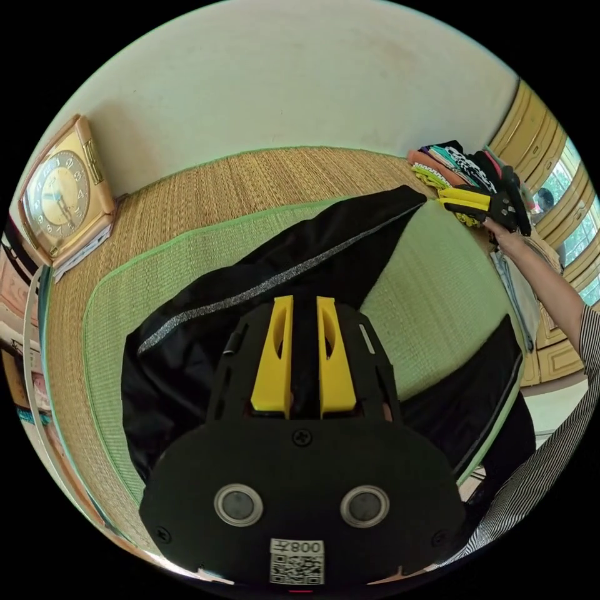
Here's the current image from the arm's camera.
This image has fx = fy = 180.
> Work out how far the spot at (x=435, y=278) is from the spot at (x=434, y=203). Answer in centimeters.
Taking depth into account, the spot at (x=435, y=278) and the spot at (x=434, y=203) are 41.8 cm apart.
> What's the spatial distance between the spot at (x=393, y=295) and the spot at (x=192, y=209) in centimeters?
The straight-line distance between the spot at (x=393, y=295) and the spot at (x=192, y=209) is 50.3 cm.
> Nearer to camera: the spot at (x=267, y=180), or the spot at (x=434, y=203)?
Looking at the spot at (x=267, y=180) and the spot at (x=434, y=203), what sits nearer the lens is the spot at (x=267, y=180).
> How far do you reckon the spot at (x=368, y=298) is from the spot at (x=410, y=417) in centimeters?
The actual distance between the spot at (x=368, y=298) and the spot at (x=410, y=417) is close to 23.4 cm.
> quick check: the spot at (x=410, y=417) or the spot at (x=192, y=209) closer to cam?
In the depth comparison of the spot at (x=410, y=417) and the spot at (x=192, y=209), the closer one is the spot at (x=410, y=417).
